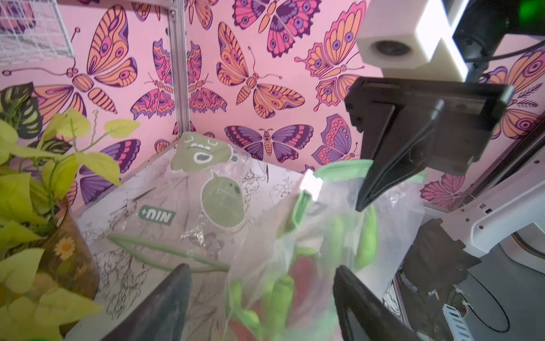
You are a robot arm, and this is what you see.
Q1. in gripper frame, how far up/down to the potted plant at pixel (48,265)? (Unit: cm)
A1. Shift 12.3cm down.

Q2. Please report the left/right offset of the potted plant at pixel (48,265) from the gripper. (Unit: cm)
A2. Approximately 26.9cm left.

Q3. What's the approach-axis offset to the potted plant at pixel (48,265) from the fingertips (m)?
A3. 0.098m ahead.

